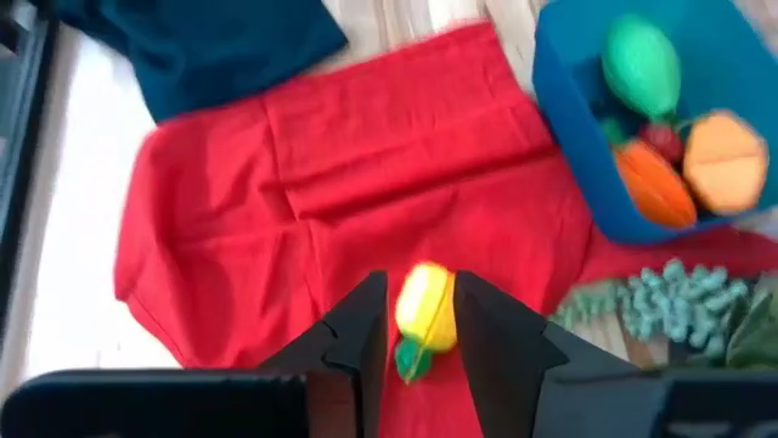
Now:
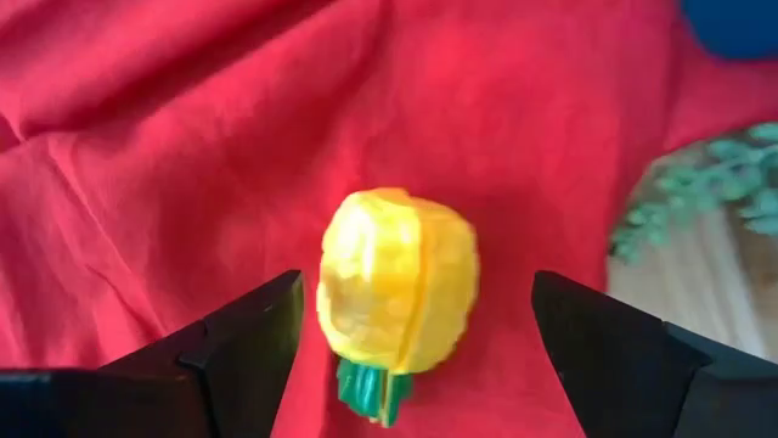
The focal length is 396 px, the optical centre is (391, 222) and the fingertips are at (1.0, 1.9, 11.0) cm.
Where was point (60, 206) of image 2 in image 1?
[304, 247]
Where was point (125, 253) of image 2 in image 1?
[323, 271]
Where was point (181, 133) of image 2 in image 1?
[361, 228]
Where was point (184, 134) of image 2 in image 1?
[361, 228]
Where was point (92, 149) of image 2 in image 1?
[326, 228]
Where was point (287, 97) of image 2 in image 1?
[406, 222]
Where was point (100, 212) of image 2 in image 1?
[320, 253]
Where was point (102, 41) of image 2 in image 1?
[341, 187]
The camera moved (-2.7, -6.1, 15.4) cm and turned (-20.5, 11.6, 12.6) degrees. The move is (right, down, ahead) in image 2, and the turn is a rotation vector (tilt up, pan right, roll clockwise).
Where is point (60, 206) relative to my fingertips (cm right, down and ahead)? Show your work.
Match in image 1: (304, 247)
Lens distortion: small
Corrected for the turn = (304, 247) rotated by (20.5, -11.6, -12.6) degrees = (202, 130)
Disparity in x = 202 - 60 = 142 px
Pixels from centre = 202 - 391 = -189 px
Depth = (focal length × move right - pixels from centre × move ahead) / disparity = (396 × (-2.7) - (-189) × 15.4) / 142 = (-1069.2 - (-2910.6)) / 142 = 1841.4 / 142 = 13.0 cm
Right of the camera ≈ -11.1 cm
Down from the camera ≈ -0.5 cm
Offset = (right, down, depth) - fingertips = (-11.1, -0.5, 13.0) - (1.0, 1.9, 11.0) = (-12.1, -2.4, 2.0) cm
If I closed now, would that point be between the fingertips? no
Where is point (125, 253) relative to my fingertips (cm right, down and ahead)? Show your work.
Match in image 1: (323, 271)
Lens distortion: small
Corrected for the turn = (323, 271) rotated by (20.5, -11.6, -12.6) degrees = (232, 151)
Disparity in x = 232 - 125 = 107 px
Pixels from centre = 232 - 391 = -159 px
Depth = (focal length × move right - pixels from centre × move ahead) / disparity = (396 × (-2.7) - (-159) × 15.4) / 107 = (-1069.2 - (-2448.6)) / 107 = 1379.4 / 107 = 12.9 cm
Right of the camera = (x - centre x) × depth / focal length = (125 - 391) × 12.9 / 396 = -8.7 cm
Down from the camera = (y - centre y) × depth / focal length = (253 - 222) × 12.9 / 396 = 1.0 cm
Offset = (right, down, depth) - fingertips = (-8.7, 1.0, 12.9) - (1.0, 1.9, 11.0) = (-9.7, -0.9, 1.9) cm
If I closed now, would that point be between the fingertips? no
